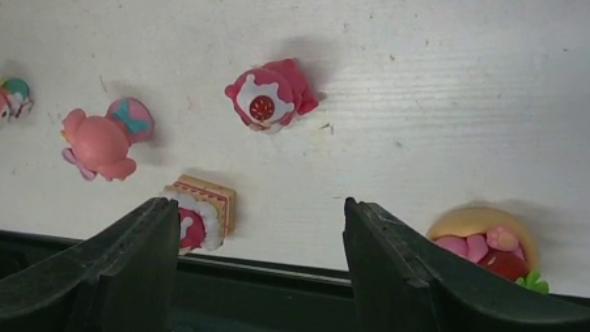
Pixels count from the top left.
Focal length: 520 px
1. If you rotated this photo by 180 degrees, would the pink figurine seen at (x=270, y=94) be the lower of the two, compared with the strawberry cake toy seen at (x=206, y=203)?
yes
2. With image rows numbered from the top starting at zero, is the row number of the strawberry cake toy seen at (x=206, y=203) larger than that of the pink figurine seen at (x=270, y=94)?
yes
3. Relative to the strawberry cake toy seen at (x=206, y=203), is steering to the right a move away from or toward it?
away from
